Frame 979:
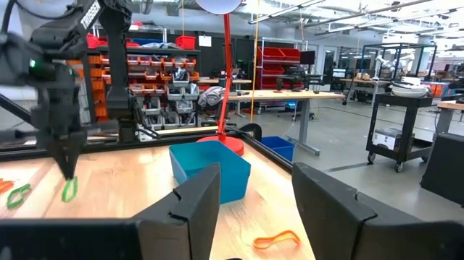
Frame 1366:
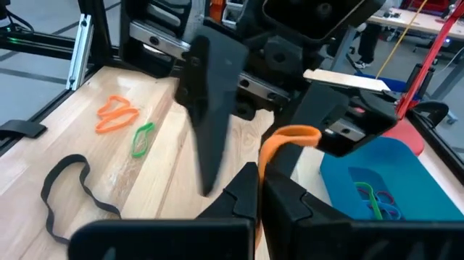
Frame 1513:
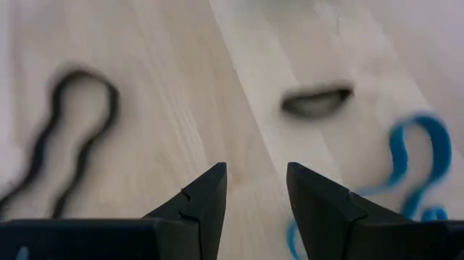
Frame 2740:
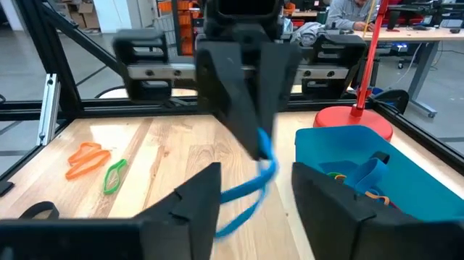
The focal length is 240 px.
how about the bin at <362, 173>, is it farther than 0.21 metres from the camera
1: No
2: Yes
2
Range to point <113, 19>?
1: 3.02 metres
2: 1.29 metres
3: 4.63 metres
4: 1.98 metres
3
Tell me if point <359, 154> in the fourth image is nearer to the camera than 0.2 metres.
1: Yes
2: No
2
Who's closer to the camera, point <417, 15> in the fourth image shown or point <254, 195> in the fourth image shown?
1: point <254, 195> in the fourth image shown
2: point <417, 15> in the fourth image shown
1
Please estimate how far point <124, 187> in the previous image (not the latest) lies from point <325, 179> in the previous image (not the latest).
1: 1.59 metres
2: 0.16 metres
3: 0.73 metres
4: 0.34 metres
2
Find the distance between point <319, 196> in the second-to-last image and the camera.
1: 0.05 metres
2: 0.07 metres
2
